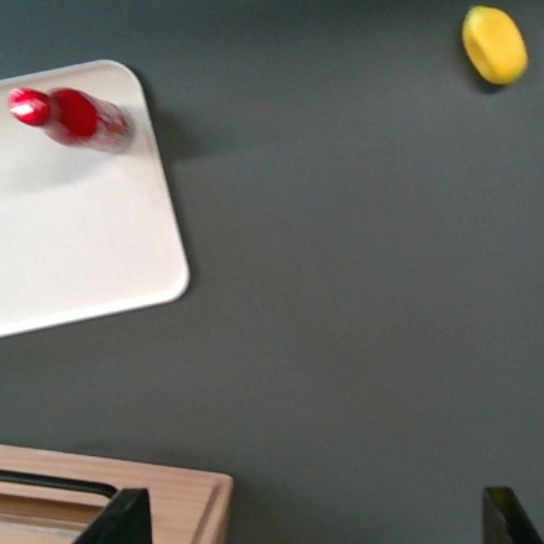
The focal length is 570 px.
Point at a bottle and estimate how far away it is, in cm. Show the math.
Location: (73, 117)
Endpoints: (59, 143), (80, 91)
Size in pixels = √((80 - 59)² + (143 - 91)²) = 56 px
Real size ≈ 4.8 cm
Depth = focal length · real size / size in pixels = 570 · 4.8 / 56 = 48.9 cm
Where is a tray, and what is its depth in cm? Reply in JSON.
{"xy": [9, 231], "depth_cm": 61.6}
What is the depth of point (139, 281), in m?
0.636
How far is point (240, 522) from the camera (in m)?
0.698
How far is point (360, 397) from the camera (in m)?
0.677
